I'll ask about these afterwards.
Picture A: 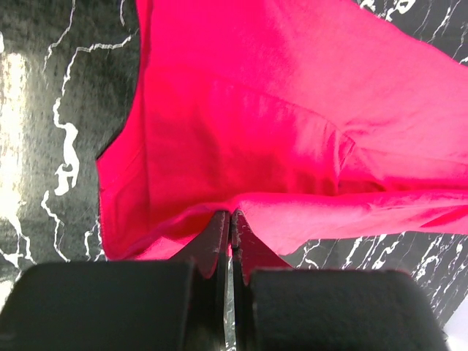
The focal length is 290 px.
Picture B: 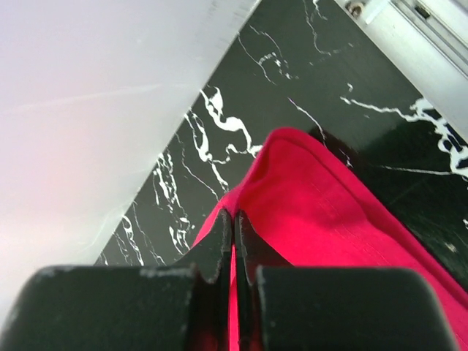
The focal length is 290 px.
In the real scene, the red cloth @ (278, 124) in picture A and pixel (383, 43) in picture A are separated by 118 mm, point to point.
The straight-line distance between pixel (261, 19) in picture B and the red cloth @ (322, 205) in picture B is 143 mm.
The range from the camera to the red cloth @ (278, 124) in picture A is 239 mm.
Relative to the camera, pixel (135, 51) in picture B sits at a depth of 199 mm.
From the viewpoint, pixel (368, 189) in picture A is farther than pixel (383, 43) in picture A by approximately 76 mm.
